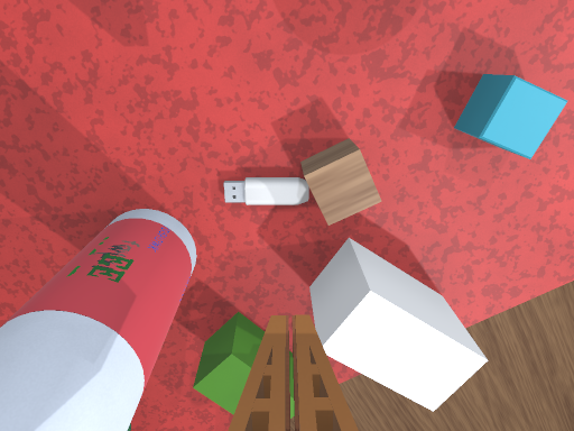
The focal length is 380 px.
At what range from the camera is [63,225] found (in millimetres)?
231

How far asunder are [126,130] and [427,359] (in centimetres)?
20.4

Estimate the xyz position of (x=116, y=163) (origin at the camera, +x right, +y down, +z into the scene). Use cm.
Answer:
(-9.8, -3.0, 21.8)

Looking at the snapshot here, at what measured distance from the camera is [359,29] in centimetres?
19.5

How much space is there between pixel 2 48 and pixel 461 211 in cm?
26.9

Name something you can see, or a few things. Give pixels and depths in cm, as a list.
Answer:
- USB stick [267, 191]: 21.5 cm
- block [340, 181]: 19.3 cm
- cube [510, 113]: 18.2 cm
- bottle [95, 329]: 13.3 cm

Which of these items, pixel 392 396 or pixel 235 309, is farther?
pixel 392 396

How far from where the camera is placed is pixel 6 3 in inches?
7.37

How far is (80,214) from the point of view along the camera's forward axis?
229 mm

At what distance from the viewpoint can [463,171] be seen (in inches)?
8.82

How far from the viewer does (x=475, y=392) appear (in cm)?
120.6

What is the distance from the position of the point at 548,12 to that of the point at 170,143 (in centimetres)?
20.9

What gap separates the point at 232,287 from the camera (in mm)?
250

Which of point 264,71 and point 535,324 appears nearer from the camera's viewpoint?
point 264,71

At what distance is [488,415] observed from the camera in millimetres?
1246

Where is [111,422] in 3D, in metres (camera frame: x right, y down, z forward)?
(-0.057, 0.067, 0.124)

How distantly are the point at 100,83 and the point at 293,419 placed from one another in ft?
4.161
